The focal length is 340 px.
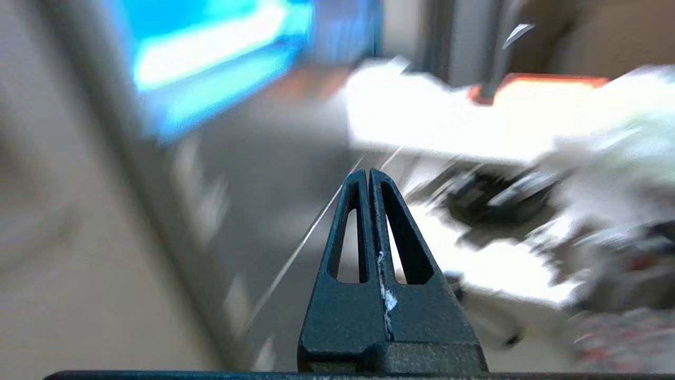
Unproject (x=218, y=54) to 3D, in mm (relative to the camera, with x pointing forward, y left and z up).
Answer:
(455, 157, 183)

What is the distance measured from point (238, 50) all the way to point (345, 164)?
44.0cm

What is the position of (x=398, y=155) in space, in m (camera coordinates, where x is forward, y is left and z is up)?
(1.018, -0.179, 0.114)

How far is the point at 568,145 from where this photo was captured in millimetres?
825

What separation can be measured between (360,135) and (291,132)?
1.131 ft

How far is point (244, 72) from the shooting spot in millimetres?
506

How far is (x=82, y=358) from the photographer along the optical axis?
411mm

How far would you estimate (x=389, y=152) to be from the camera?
1.019m

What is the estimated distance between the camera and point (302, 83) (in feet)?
2.118

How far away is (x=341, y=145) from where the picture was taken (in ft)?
2.765

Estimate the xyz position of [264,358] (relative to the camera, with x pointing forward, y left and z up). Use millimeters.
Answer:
(655, 137, -310)

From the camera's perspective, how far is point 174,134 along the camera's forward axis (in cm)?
41.5

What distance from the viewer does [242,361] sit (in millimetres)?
630

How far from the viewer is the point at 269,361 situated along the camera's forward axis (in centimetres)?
66.6

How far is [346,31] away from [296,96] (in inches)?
9.30
